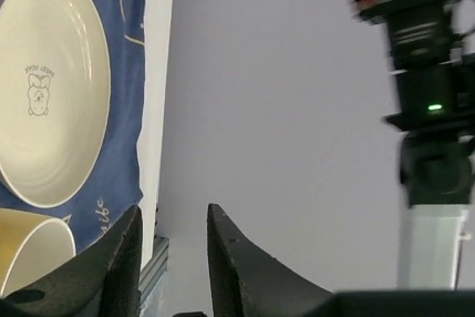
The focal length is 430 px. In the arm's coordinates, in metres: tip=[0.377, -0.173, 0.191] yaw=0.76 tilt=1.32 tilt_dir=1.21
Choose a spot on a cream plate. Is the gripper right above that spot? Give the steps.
Cream plate: at (42, 58)
Spot straight below the gripper: left of the picture
Error right in the picture ≈ 0.208 m
Error up in the picture ≈ 0.000 m
Picture right, in the arm's axes = (cos(yaw), sin(yaw)) = (cos(0.76), sin(0.76)) = (0.725, 0.689)
Picture up, in the arm's axes = (-sin(yaw), cos(yaw)) = (-0.689, 0.725)
Move = error right × picture right + error up × picture up = 0.208 × (0.725, 0.689) + 0.000 × (-0.689, 0.725) = (0.151, 0.143) m
New position = tip + move = (0.377, -0.173) + (0.151, 0.143) = (0.528, -0.030) m
Length of the move = √(0.151² + 0.143²) = 0.208 m
Lined up (within 0.02 m)? 0.208 ≥ 0.02, so no
